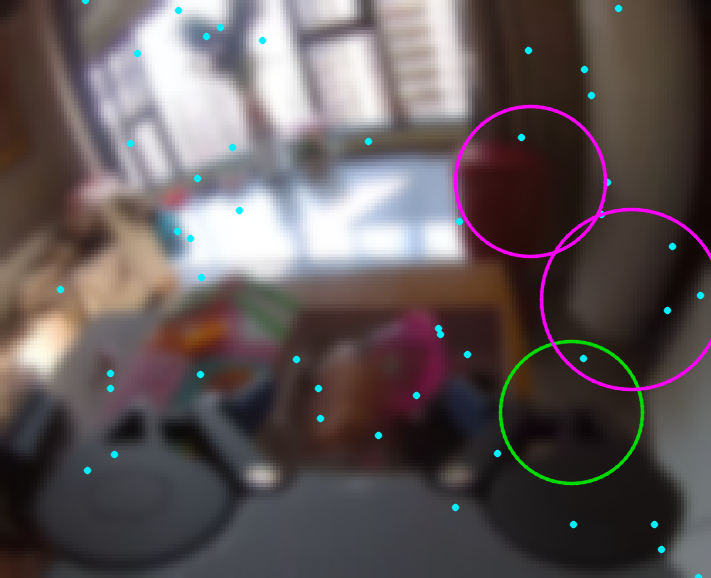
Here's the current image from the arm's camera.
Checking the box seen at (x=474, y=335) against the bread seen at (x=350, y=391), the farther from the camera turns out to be the box.
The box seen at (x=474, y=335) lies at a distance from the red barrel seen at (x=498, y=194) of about 51.5 cm.
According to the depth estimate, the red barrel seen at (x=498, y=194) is 68.3 cm from the camera.
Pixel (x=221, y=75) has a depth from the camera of 214.1 cm.
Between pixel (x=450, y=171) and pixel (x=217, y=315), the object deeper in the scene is pixel (x=450, y=171).
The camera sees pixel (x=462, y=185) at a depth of 70.5 cm.
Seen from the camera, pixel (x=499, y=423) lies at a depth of 7.7 cm.
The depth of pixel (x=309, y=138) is 239.8 cm.
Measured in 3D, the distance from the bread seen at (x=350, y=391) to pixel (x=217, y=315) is 32.3 cm.
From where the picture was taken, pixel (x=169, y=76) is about 245.5 cm away.
